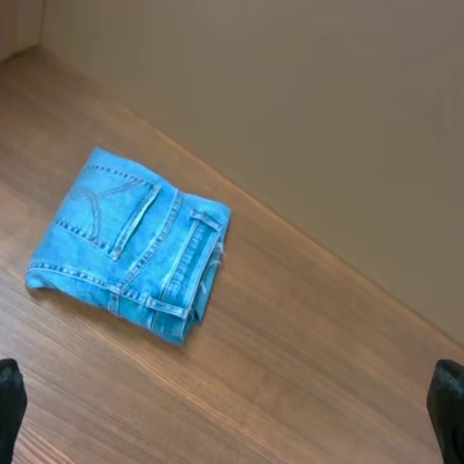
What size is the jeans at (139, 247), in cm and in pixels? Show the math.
Physical size ≈ 23.0 cm
Edge pixels: (57, 215), (214, 276)
Size in pixels = √((214 − 57)² + (276 − 215)²) = 168 px
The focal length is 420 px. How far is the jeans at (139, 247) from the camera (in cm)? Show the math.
Depth = focal length × physical size / size in pixels = 420 × 23.0 / 168 = 57.5 cm
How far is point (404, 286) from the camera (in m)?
0.759
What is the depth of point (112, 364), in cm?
51.6
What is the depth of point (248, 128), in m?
0.681
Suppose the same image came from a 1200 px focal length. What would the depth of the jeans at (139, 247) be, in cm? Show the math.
Depth = focal length × physical size / size in pixels = 1200 × 23.0 / 168 = 164.3 cm
